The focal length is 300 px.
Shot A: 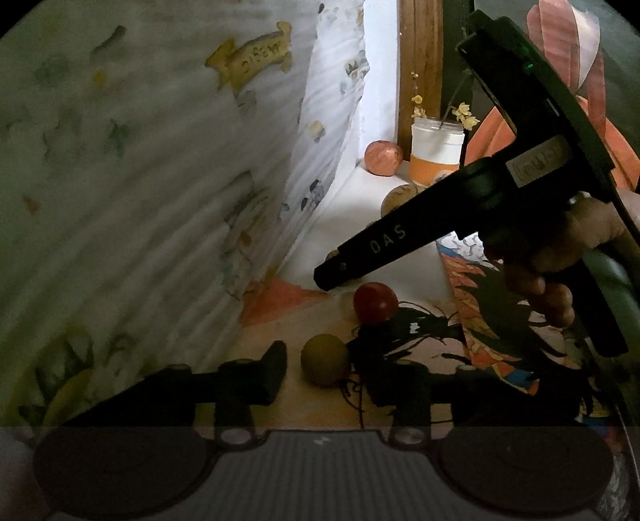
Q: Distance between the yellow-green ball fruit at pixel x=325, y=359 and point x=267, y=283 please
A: 6.0 cm
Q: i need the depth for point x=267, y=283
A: 17.7 cm
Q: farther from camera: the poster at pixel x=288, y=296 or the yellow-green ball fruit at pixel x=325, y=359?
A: the poster
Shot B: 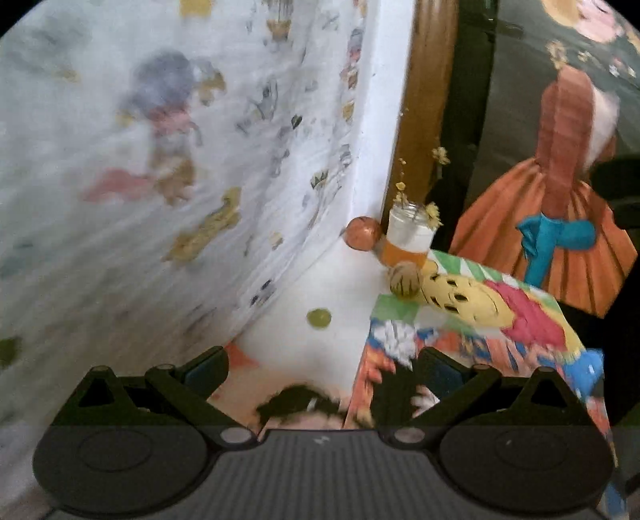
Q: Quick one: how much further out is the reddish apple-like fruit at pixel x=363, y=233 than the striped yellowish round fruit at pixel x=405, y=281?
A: 9.6 cm
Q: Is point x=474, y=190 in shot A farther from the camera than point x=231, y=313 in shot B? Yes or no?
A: no
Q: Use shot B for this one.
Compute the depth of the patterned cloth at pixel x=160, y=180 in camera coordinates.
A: 13.1 cm
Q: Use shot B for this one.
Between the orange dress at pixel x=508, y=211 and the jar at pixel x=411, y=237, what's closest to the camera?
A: the jar
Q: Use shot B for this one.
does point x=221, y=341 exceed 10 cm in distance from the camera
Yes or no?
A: yes
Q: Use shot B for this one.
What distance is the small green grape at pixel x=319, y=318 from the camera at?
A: 35.2 cm
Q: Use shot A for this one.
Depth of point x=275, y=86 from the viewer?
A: 11.9 cm
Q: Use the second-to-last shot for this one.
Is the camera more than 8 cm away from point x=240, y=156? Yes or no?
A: yes
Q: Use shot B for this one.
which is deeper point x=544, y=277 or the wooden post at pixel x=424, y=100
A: point x=544, y=277
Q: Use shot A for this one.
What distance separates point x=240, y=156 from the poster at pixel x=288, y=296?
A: 11.3 cm
